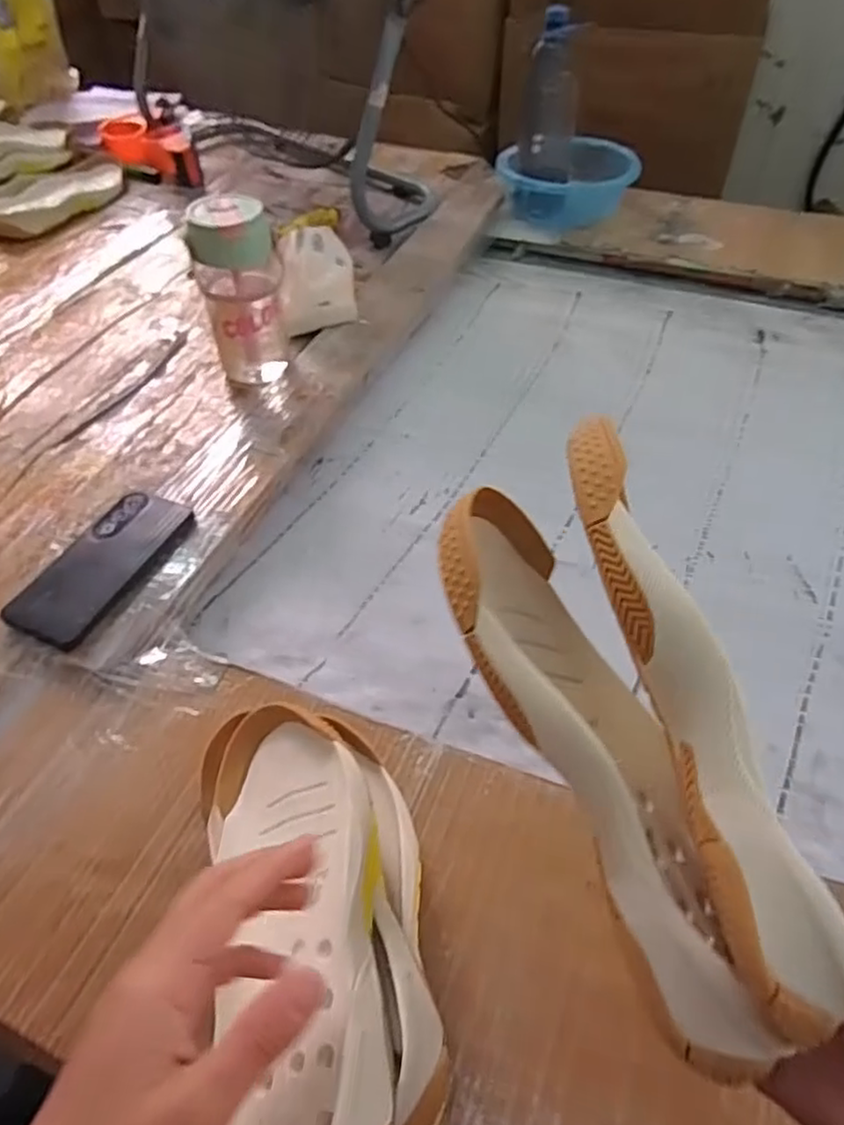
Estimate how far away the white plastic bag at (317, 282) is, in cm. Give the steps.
Opposite edges: (316, 226), (315, 332)
Actual size across the view ≈ 13.4 cm
Apparent size = √((316 - 315)² + (332 - 226)²) = 106 px
Focal length ≈ 700 px
Distance from the camera = focal length · actual size / apparent size = 700 · 13.4 / 106 = 88.5 cm
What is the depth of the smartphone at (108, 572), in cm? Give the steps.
Opposite edges: (30, 636), (167, 499)
Actual size across the view ≈ 16.7 cm
Apparent size = √((167 - 30)² + (636 - 499)²) = 194 px
Distance from the camera = focal length · actual size / apparent size = 700 · 16.7 / 194 = 60.3 cm
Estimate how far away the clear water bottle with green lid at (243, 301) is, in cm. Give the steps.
Opposite edges: (220, 194), (253, 386)
Actual size across the view ≈ 21.2 cm
Apparent size = √((253 - 220)² + (386 - 194)²) = 195 px
Distance from the camera = focal length · actual size / apparent size = 700 · 21.2 / 195 = 76.1 cm
